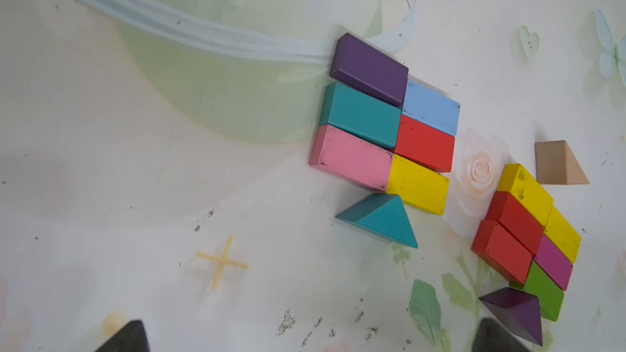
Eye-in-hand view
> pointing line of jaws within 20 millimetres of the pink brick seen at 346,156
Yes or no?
No
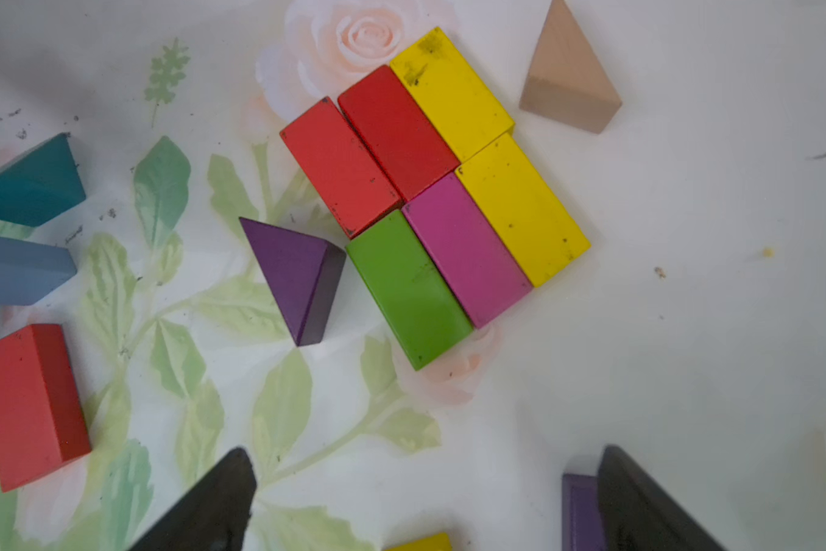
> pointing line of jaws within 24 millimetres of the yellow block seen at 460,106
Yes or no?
No
